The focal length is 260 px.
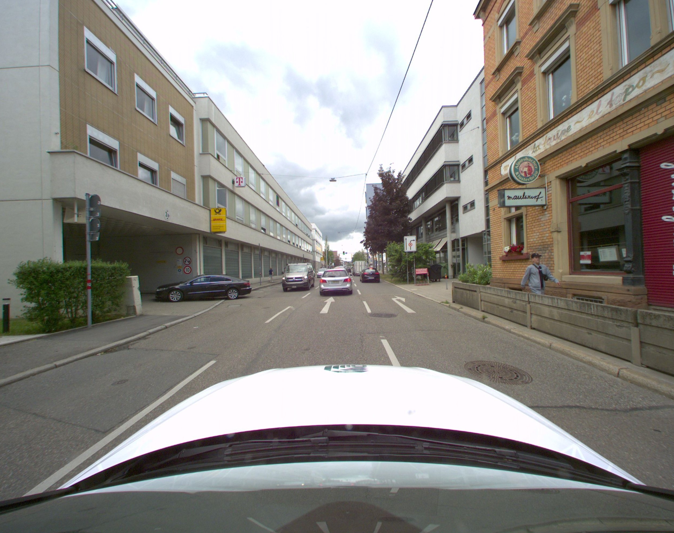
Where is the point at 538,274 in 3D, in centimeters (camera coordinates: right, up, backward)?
(516, -21, -655)

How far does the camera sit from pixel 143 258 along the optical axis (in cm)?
1815

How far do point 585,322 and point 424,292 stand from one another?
32.5 feet

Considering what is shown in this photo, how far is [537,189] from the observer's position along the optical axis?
7.36 m

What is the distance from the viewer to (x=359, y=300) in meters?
11.8

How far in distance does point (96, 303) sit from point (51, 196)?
4554mm

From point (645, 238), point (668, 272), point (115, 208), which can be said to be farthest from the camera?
point (115, 208)

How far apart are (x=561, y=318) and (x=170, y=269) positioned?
20.5 meters

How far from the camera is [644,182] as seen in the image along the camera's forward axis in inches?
199

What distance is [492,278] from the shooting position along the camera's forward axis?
33.1ft

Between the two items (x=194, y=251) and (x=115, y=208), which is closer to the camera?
(x=115, y=208)

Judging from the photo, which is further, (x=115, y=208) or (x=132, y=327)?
(x=115, y=208)

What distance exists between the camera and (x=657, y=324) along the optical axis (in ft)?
11.0

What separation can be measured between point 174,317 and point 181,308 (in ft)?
8.03

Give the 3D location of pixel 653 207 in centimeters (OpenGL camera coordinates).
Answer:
(615, 112, -492)

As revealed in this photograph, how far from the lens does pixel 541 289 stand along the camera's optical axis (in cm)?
665

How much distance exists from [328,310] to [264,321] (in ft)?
7.34

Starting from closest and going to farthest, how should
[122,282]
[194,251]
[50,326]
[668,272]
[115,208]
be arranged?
[668,272] → [50,326] → [122,282] → [115,208] → [194,251]

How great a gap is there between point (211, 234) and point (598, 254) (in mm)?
19262

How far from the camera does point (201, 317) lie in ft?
30.5

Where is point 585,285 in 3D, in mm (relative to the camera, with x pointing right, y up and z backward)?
(5957, -448, -6124)

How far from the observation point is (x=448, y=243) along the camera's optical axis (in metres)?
23.4
